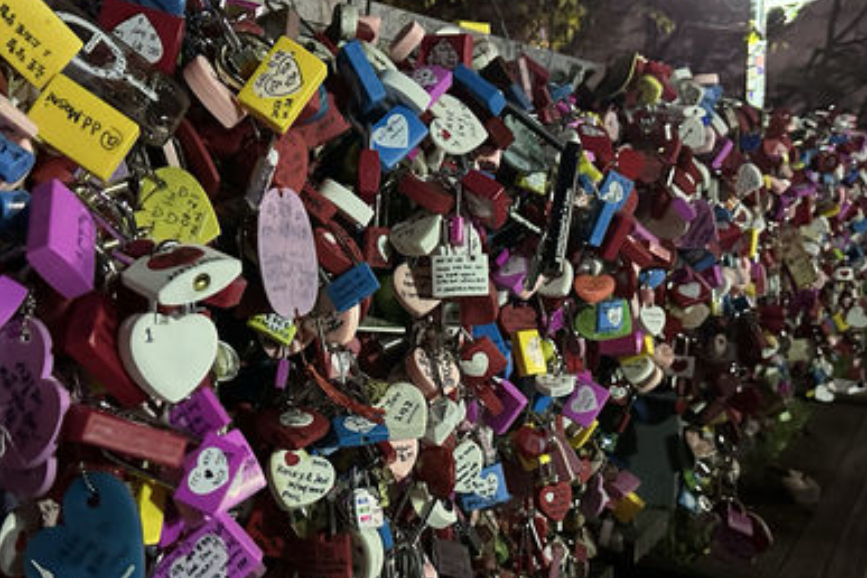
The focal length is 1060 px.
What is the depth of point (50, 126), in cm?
49.1
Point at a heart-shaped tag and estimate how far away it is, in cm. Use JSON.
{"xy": [92, 554], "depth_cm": 48.9}
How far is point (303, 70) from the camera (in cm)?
58.9
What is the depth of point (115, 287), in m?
0.50
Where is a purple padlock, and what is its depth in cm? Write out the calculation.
Position in the image: (61, 240)
Endpoints: (50, 180), (75, 296)
Apparent span = sqrt((75 - 50)^2 + (296 - 180)^2) = 119 px
Physical span ≈ 5.4 cm
Distance = focal length * physical span / apparent span = 1060 * 5.4 / 119 = 48.1 cm
